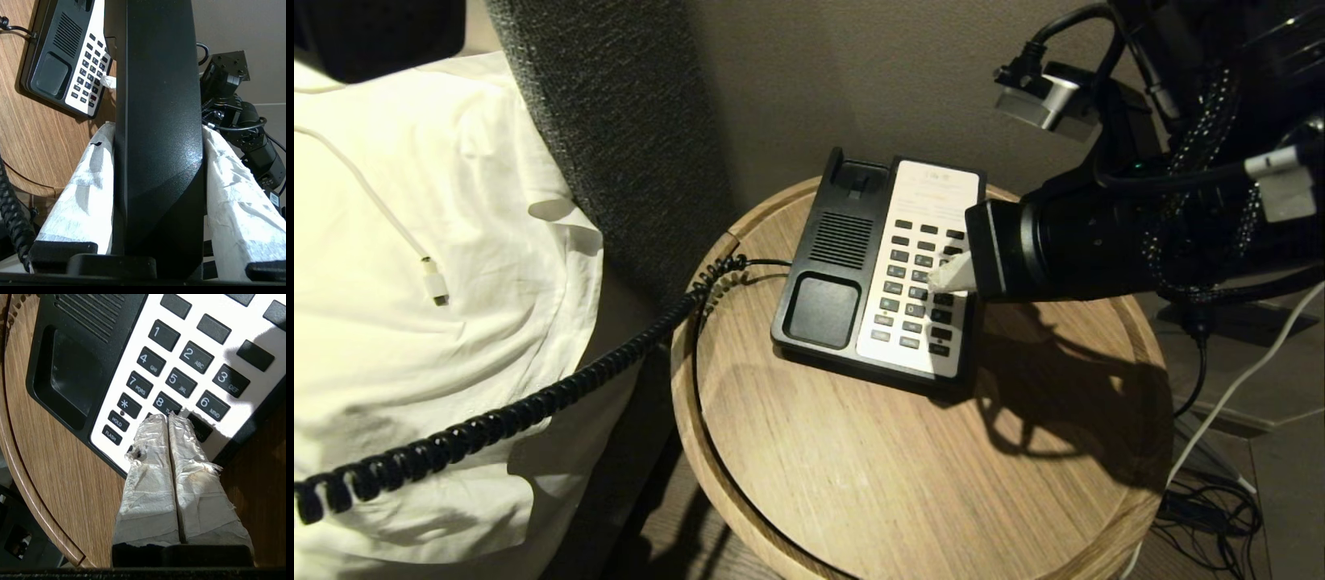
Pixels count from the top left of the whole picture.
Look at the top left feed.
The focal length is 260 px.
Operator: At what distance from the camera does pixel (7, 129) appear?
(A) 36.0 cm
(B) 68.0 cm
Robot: A
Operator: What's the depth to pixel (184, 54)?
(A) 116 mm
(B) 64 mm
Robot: A
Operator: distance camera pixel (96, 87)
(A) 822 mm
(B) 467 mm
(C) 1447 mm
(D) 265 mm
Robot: B
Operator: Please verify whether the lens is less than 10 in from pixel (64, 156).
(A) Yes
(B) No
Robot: B
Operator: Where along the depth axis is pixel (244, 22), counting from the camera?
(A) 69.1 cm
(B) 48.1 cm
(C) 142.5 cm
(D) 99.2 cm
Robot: A
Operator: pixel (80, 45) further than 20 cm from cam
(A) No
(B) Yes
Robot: B
